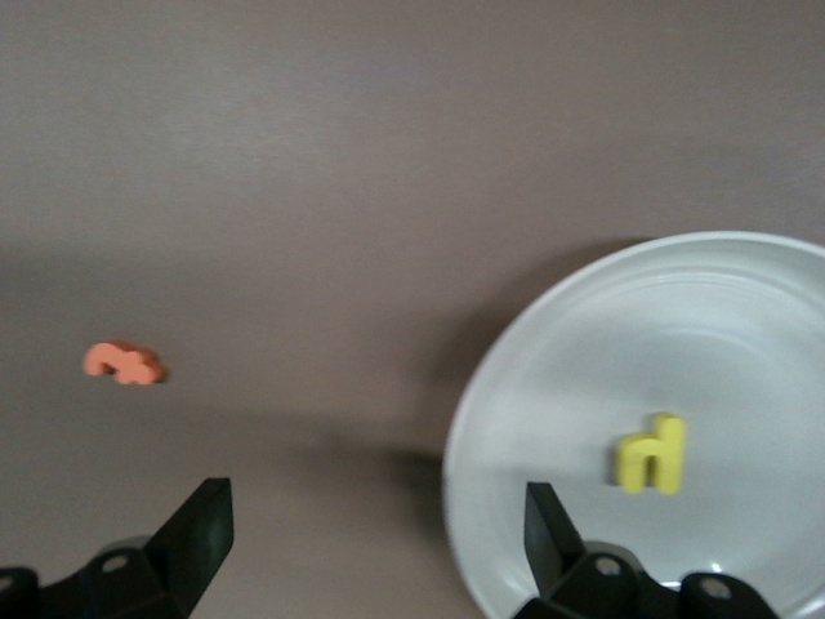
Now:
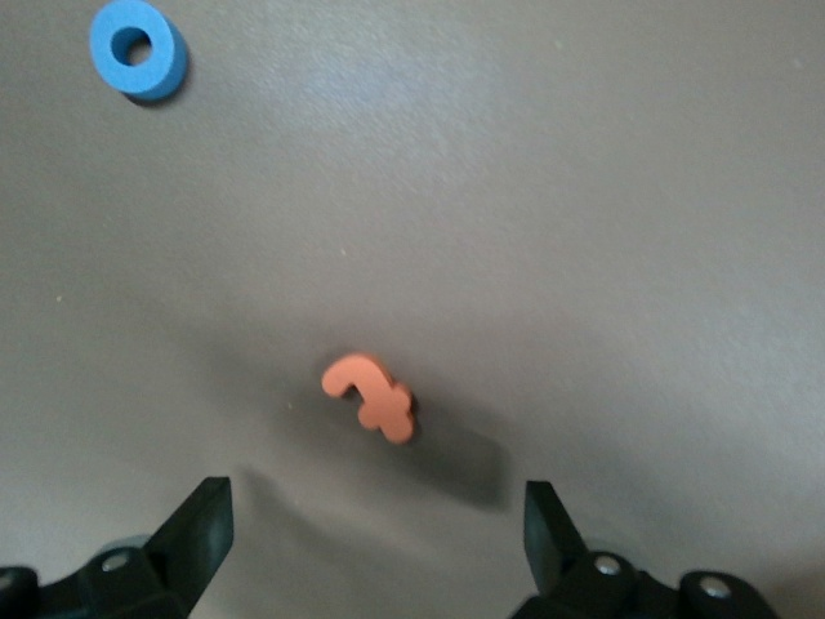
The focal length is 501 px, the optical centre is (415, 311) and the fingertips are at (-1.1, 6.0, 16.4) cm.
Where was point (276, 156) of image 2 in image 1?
out of view
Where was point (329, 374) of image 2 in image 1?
[86, 363]
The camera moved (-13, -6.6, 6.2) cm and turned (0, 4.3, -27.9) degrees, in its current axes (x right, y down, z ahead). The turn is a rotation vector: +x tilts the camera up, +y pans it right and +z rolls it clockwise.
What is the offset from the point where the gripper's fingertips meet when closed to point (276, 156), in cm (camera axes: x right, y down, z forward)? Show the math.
Same point in image 1: out of view, so can't triangulate
Depth by eye ≈ 14.9 cm
Right of the camera = (x - centre x) × depth / focal length = (276 - 415) × 14.9 / 501 = -4.1 cm
Down from the camera = (y - centre y) × depth / focal length = (156 - 311) × 14.9 / 501 = -4.6 cm
Offset = (right, down, depth) - fingertips = (-4.1, -4.6, 14.9) - (-1.1, 6.0, 16.4) = (-3.0, -10.6, -1.5) cm
Between the fingers? no
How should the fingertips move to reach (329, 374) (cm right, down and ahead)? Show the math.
Same point in image 1: (86, 363)
Lens distortion: small
Corrected for the turn = (86, 363) rotated by (0, -4.3, 27.9) degrees = (46, 188)
Disparity in x = 46 - 329 = -283 px
Pixels from centre = 46 - 415 = -369 px
Depth = (focal length × move right - pixels from centre × move ahead) / disparity = (501 × (-13) - (-369) × 6.2) / (-283) = (-6513 - (-2287.8)) / (-283) = -4225.2 / (-283) = 14.9 cm
Right of the camera = (x - centre x) × depth / focal length = (329 - 415) × 14.9 / 501 = -2.6 cm
Down from the camera = (y - centre y) × depth / focal length = (374 - 311) × 14.9 / 501 = 1.9 cm
Offset = (right, down, depth) - fingertips = (-2.6, 1.9, 14.9) - (-1.1, 6.0, 16.4) = (-1.5, -4.1, -1.5) cm
Between the fingers? no
